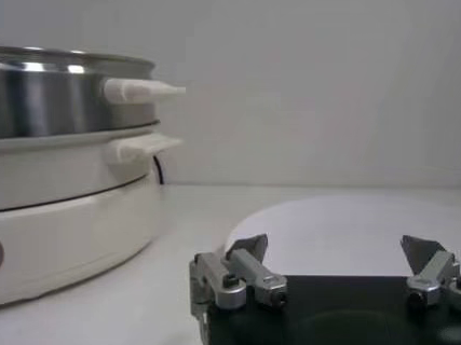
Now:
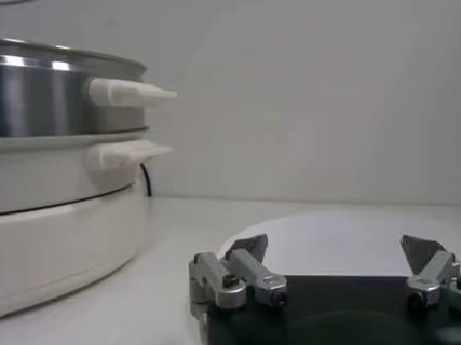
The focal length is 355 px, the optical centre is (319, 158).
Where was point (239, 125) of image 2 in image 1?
[243, 113]
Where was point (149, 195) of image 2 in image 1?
[161, 183]
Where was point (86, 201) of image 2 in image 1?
[107, 191]
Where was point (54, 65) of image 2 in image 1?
[70, 68]
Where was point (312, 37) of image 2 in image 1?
[312, 24]
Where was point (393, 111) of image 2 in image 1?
[393, 96]
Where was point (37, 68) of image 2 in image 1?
[55, 72]
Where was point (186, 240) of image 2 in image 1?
[197, 226]
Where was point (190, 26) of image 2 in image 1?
[192, 17]
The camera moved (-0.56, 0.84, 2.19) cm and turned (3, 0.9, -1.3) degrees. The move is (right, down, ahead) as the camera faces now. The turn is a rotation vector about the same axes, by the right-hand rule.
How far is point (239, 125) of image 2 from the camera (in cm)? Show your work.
In image 1: (243, 113)
Lens distortion: small
Corrected for the turn = (243, 113) rotated by (-3, -0.9, 1.3) degrees = (238, 130)
Parallax in y = 130 - 125 = 5 px, too small to triangulate
Estimated depth ≈ 67.1 cm
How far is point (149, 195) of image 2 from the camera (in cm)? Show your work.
In image 1: (161, 183)
Lens distortion: small
Corrected for the turn = (161, 183) rotated by (-3, -0.9, 1.3) degrees = (153, 198)
Parallax in x = 153 - 149 = 4 px, too small to triangulate
Estimated depth ≈ 69.4 cm
